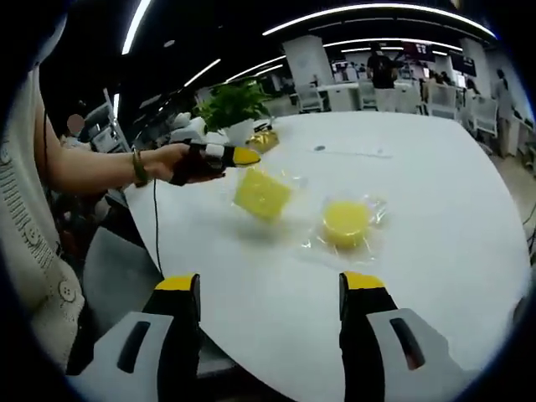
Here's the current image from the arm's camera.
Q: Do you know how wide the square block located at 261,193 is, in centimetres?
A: 10
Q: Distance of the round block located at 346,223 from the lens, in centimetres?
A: 26
